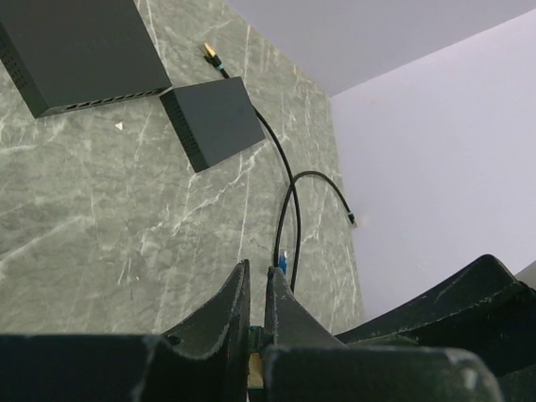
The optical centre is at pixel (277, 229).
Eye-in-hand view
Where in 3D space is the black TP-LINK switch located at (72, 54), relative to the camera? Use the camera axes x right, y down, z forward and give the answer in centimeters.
[-18.2, -15.5, 32.5]
